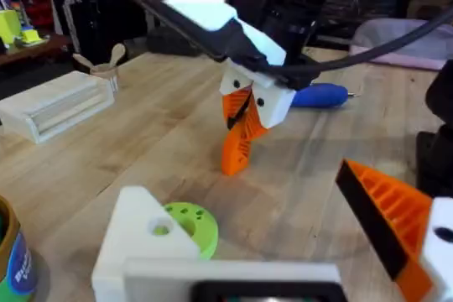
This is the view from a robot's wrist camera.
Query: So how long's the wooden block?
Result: 0.220 m.
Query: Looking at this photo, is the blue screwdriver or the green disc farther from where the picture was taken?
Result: The blue screwdriver.
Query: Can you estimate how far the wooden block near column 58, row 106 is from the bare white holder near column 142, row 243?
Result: 0.555 m.
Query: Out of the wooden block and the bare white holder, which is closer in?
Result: The bare white holder.
